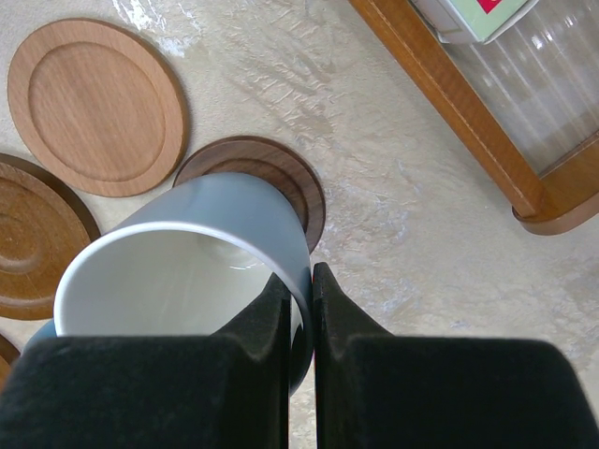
From where the picture was taken, the spot at (377, 40) is about 7.2 inches away.
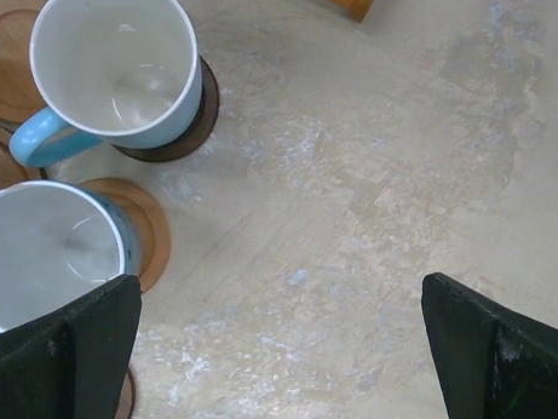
From where the picture was taken, the spot at (295, 216) is about 14.1 inches away.
